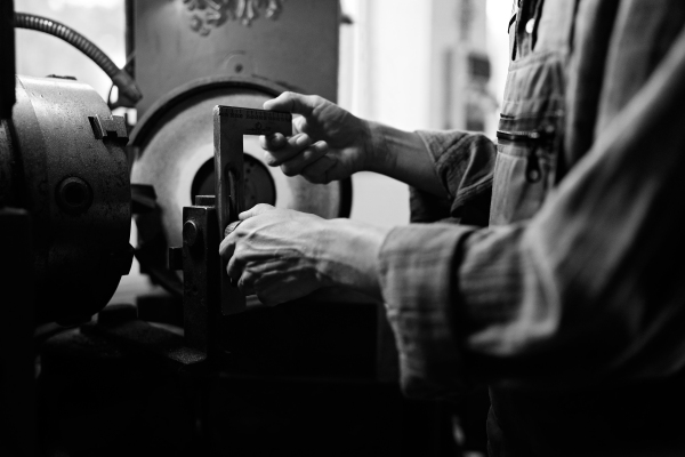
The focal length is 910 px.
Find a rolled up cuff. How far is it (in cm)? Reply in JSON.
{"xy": [425, 306], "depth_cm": 78.8}
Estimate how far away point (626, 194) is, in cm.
73.4
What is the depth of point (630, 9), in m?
0.77
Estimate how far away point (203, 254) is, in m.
1.02
